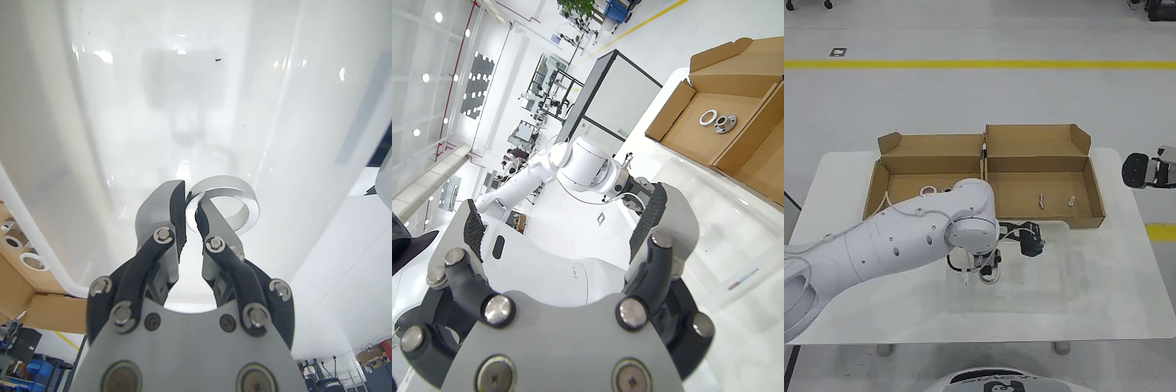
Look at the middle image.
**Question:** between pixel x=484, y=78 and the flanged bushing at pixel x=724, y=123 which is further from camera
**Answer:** Pixel x=484, y=78 is the more distant one.

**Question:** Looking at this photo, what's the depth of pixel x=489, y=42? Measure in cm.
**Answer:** It's roughly 440.4 cm from the lens.

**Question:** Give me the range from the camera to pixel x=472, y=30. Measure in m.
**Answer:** Close to 3.968 m.

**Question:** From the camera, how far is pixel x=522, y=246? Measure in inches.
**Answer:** 18.2 in.

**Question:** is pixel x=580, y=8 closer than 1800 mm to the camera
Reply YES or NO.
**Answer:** NO.

